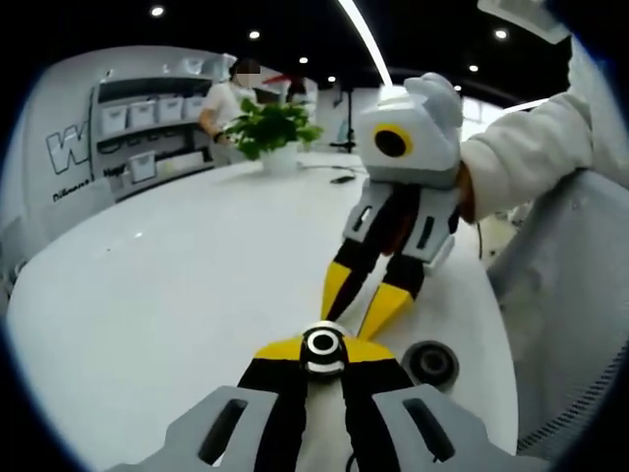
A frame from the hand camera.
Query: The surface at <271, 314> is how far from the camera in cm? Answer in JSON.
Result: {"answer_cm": 16.8}
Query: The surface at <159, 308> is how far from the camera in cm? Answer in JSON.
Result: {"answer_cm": 15.6}
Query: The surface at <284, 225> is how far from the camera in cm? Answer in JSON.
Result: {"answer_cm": 33.1}
